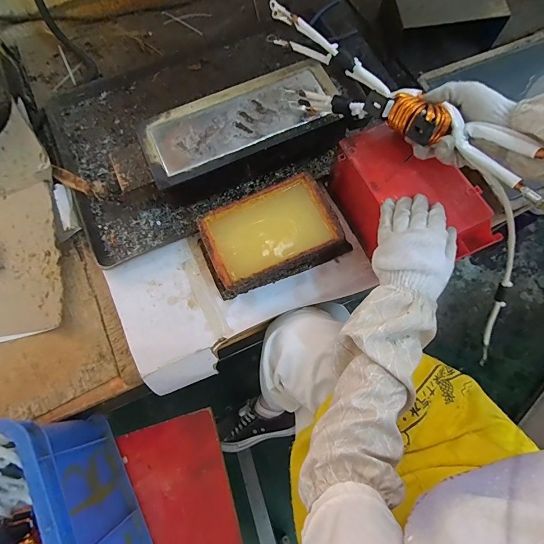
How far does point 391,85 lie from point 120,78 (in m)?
0.573

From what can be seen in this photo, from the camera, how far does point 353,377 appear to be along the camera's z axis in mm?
363

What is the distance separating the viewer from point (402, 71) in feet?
2.246

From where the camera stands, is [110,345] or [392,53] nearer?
[110,345]

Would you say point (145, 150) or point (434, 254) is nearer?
point (434, 254)

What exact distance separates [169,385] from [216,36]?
0.712 metres

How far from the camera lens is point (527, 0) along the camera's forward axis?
0.731 m

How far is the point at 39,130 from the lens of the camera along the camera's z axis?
0.661 m

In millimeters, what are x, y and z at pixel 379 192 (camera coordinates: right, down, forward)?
(154, -113, 466)

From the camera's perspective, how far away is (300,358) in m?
0.456

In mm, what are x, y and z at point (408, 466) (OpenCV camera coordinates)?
(170, 243, 408)

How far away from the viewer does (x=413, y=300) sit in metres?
0.364

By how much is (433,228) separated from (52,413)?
620mm

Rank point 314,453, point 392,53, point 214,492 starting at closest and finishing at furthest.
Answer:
point 314,453 → point 214,492 → point 392,53

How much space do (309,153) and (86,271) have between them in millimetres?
456

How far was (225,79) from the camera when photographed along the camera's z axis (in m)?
0.670

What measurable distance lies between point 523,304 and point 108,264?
1.482 metres

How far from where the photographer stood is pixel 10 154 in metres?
0.644

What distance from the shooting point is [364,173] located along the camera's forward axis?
47.4cm

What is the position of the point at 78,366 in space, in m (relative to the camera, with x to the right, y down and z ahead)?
(-0.317, 0.155, 0.535)

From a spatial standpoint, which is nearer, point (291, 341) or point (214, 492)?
point (291, 341)

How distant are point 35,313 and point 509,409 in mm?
1513

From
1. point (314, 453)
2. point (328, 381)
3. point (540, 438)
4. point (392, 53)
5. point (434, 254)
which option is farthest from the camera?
point (540, 438)
